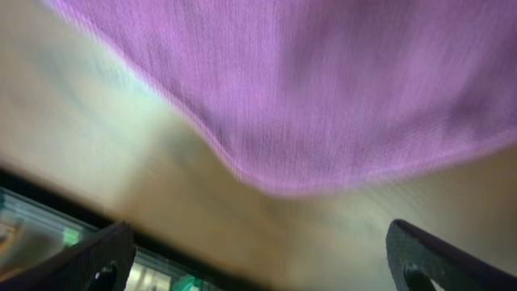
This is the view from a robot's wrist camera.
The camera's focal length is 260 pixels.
The forward distance from the fingertips along the approach axis to the cloth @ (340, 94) is 74 millimeters.
For alignment with the cloth, the direction of travel is right.
